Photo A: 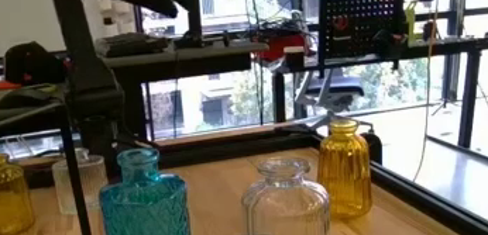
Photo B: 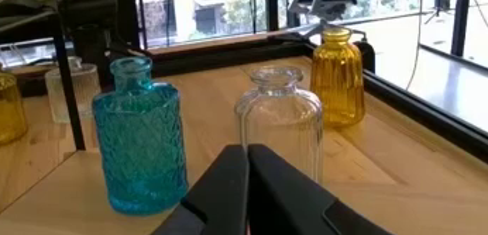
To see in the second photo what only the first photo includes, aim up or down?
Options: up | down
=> up
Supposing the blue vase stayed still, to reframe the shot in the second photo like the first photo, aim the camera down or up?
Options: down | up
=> up
